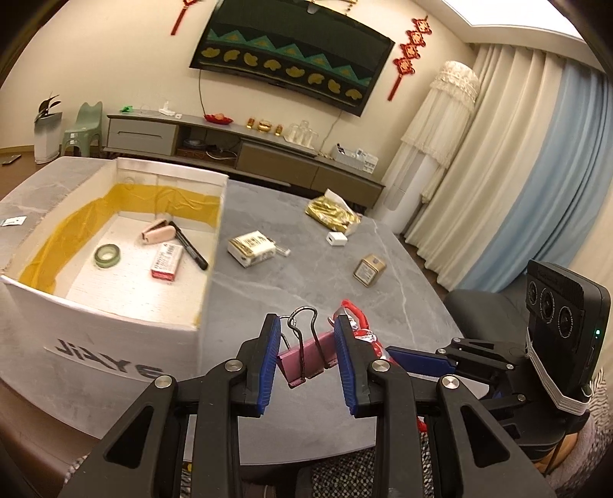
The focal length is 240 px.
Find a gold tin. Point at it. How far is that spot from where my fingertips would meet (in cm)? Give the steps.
Where the fingertips would meet: pixel (305, 321), depth ≈ 13.1 cm
Gold tin: pixel (370, 270), depth ≈ 47.0 cm
Ahead = object depth - fingertip depth = 47.0 - 13.1 = 33.9 cm
Right of the fingertips ≈ 13.1 cm
Down from the fingertips ≈ -1.3 cm
Total distance = √(ahead² + right² + down²) = √(33.9² + 13.1² + (-1.3)²) = 36.4 cm
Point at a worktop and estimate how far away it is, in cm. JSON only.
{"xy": [383, 307], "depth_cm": 45.2}
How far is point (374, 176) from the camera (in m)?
2.07
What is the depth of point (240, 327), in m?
0.30
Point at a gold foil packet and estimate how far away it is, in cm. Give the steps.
Position in the image: (331, 215)
Edge pixels: (314, 198), (355, 227)
Span in pixels = √((355 - 314)² + (227 - 198)²) = 50 px
True span ≈ 13.9 cm
Distance from the camera = focal length · true span / span in pixels = 240 · 13.9 / 50 = 66.7 cm
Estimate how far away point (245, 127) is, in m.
1.59
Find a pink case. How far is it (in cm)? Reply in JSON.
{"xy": [157, 233], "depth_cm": 33.8}
